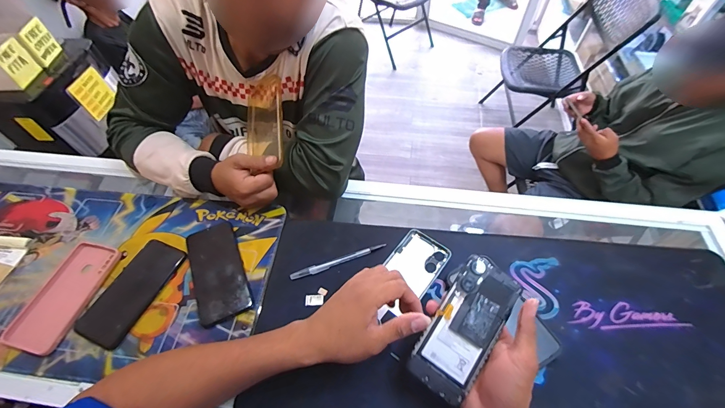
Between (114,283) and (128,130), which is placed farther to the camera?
(128,130)

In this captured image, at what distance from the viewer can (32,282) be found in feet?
1.614

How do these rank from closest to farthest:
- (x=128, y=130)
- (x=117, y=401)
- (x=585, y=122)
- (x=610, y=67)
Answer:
(x=117, y=401)
(x=128, y=130)
(x=585, y=122)
(x=610, y=67)

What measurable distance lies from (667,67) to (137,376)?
146.5 cm

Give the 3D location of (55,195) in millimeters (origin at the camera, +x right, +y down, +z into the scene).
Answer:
(-550, -15, 589)

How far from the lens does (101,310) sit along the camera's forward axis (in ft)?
1.535

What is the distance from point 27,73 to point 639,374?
4.637 ft

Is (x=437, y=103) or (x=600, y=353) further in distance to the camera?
(x=437, y=103)

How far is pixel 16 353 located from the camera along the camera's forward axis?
43.5cm

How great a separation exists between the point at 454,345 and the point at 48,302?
56.5 centimetres

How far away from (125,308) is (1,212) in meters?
0.324

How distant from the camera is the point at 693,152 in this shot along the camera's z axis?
0.940 metres

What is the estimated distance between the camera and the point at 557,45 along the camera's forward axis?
1.921m

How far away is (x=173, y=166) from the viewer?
553 mm

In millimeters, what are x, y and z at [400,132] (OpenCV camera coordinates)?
(254, -484, 2224)

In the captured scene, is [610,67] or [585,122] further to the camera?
[610,67]

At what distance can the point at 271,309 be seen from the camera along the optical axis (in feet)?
1.566

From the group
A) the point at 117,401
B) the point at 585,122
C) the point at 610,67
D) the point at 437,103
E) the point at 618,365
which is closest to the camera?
the point at 117,401

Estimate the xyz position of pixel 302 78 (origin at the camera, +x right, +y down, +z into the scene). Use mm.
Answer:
(-97, -205, 536)

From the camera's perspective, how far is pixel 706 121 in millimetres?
930

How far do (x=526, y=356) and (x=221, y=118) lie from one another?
0.625 meters

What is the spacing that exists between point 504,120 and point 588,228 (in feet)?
5.554

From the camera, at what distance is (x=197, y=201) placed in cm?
59.1
